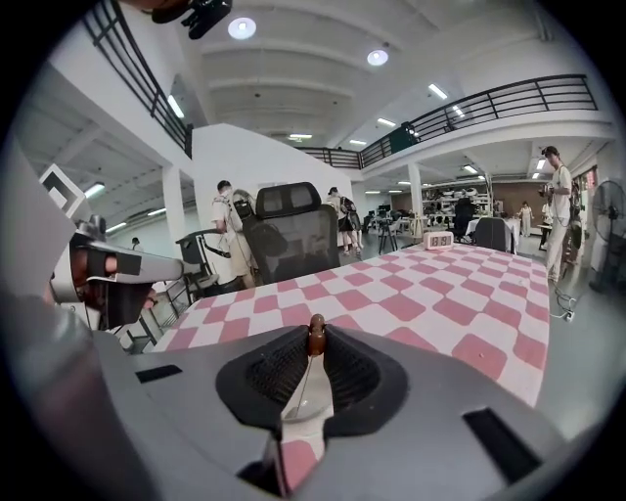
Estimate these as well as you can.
Of the point at <250, 240> and the point at <351, 269>, the camera is farther from the point at <250, 240>.
The digital clock @ <439, 241> is at a depth of 0.581 m.
The scene depth at the point at <311, 278> is 0.525 m.
Taking depth into account, the point at <311, 278> and the point at <201, 211> are 3.716 m apart.
The picture puts the point at <201, 211> at a depth of 2.912 m.
In the comparison between the point at <428, 341> and the point at <318, 182>, the closer to the camera is the point at <428, 341>.
